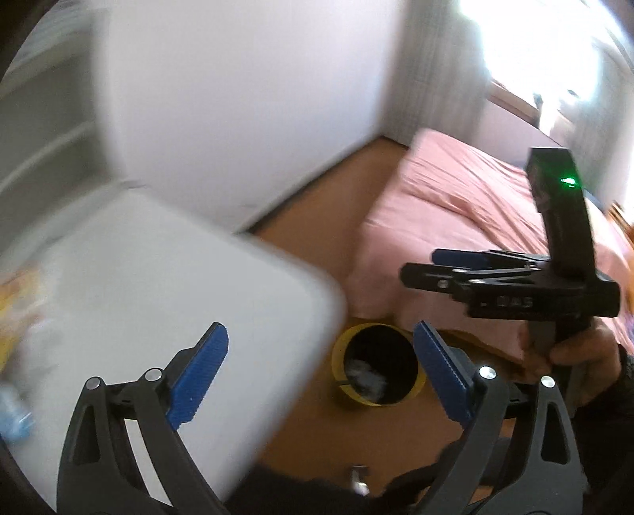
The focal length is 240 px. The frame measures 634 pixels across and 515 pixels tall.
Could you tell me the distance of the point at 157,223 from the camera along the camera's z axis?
24.6 cm

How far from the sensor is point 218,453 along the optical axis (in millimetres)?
110

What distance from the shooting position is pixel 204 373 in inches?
3.11

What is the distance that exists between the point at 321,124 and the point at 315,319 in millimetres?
1370

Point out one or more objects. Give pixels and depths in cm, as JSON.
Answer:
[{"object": "pink cover", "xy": [468, 222], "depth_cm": 80.8}, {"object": "white folding table", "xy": [159, 297], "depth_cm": 18.2}, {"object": "yellow-rimmed black trash bin", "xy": [377, 370], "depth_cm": 75.1}]

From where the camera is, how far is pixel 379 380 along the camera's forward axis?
0.718 meters

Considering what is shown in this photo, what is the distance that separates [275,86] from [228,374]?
102.9cm

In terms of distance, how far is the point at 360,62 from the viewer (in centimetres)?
126.6

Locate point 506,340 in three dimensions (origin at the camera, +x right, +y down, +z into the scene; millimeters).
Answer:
(626, 279, 595)

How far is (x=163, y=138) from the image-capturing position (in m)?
0.517

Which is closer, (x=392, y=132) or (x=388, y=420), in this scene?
(x=388, y=420)

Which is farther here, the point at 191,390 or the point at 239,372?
the point at 239,372

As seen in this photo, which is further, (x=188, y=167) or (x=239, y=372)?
(x=188, y=167)

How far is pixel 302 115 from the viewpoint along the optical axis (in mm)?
1077

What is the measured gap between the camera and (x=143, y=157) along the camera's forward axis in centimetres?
48.9

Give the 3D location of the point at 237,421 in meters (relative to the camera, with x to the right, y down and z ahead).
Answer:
(-0.055, 0.111, 0.129)

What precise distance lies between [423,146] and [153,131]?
1.455 metres
